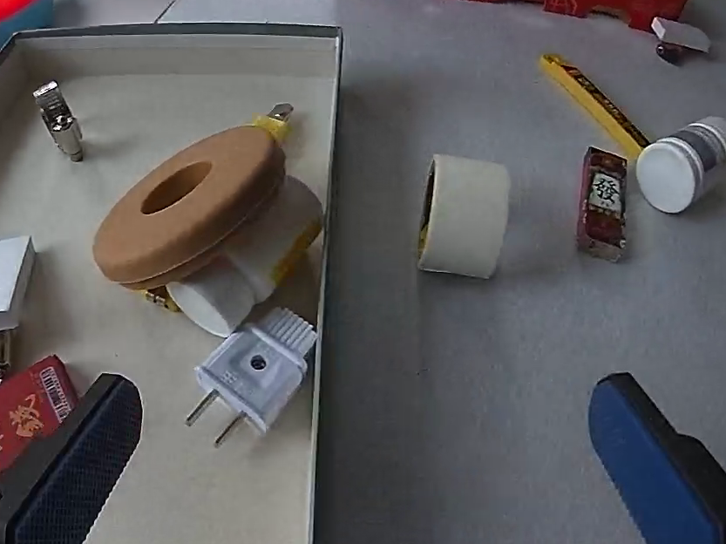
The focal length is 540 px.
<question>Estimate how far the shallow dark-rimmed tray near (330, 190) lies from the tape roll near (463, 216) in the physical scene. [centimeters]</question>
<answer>~5.4 centimeters</answer>
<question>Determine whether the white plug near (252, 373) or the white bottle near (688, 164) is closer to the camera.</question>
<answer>I'd say the white plug.</answer>
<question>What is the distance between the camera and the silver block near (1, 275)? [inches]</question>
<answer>I'd estimate 7.2 inches.</answer>
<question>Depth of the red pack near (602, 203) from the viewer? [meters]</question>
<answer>0.250 meters or so.</answer>
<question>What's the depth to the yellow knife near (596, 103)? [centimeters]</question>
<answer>Its depth is about 30.4 centimeters.</answer>
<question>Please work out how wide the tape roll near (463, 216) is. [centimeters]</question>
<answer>Roughly 3.3 centimeters.</answer>
